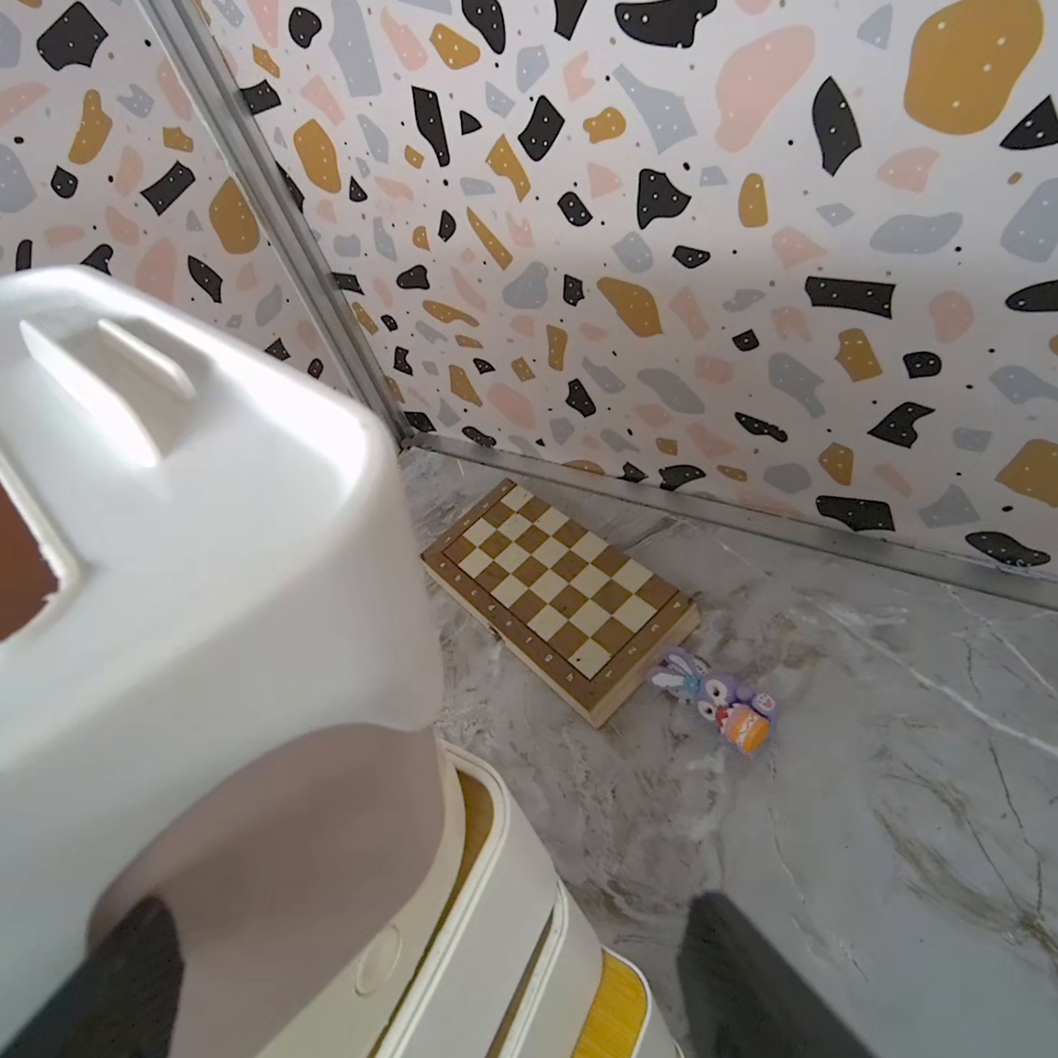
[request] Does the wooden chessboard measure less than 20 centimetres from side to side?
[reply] yes
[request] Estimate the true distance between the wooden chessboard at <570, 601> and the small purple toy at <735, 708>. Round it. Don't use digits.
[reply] sixteen centimetres
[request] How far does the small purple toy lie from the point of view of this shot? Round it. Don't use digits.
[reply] forty-nine centimetres
